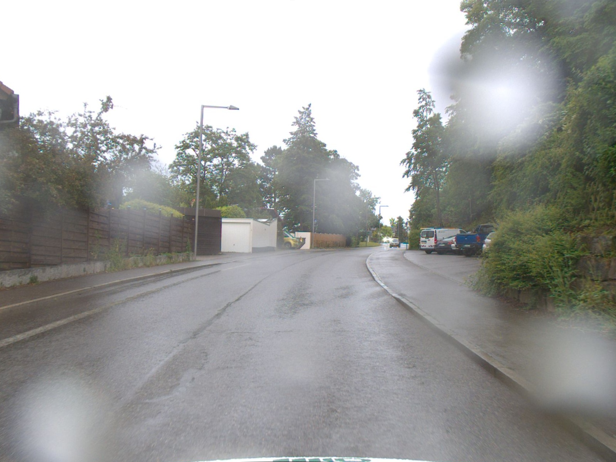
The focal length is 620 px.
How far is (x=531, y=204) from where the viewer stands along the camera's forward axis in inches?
601

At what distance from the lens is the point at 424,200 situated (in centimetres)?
7268

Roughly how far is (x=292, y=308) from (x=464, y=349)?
4986 millimetres

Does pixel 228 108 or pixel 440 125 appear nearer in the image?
pixel 228 108

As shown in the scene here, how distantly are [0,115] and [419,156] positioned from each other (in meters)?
58.6

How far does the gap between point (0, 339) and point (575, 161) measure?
35.7ft

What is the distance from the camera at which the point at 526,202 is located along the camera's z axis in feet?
50.7

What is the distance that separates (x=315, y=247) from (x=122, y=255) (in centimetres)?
5384

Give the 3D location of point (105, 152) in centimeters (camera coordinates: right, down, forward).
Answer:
(-574, -212, 1744)

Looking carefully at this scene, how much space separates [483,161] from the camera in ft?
199

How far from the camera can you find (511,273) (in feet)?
42.9

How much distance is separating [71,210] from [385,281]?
9855mm

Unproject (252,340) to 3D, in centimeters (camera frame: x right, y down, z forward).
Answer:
(-80, 151, 898)

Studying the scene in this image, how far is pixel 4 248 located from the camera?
46.8 feet

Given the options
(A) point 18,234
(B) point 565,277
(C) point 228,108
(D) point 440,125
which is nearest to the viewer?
(B) point 565,277

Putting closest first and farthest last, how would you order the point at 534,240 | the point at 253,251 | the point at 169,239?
the point at 534,240
the point at 169,239
the point at 253,251

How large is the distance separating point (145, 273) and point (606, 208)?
14.8 m

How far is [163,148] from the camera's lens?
1938cm

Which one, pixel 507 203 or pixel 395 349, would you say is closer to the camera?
pixel 395 349

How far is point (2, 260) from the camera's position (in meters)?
14.0

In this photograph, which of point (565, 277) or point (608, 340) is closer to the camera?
point (608, 340)

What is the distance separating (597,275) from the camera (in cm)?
997

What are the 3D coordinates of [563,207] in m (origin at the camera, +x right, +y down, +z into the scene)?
(5.35, -0.47, 13.22)
